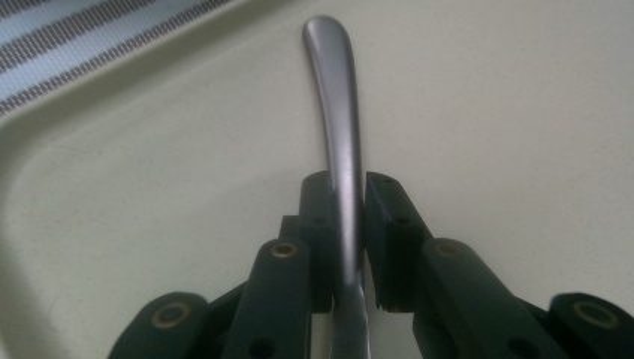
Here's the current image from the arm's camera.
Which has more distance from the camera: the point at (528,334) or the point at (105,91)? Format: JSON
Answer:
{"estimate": "point at (105,91)"}
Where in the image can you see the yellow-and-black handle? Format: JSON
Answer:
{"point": null}
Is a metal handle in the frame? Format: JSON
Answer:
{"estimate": true}
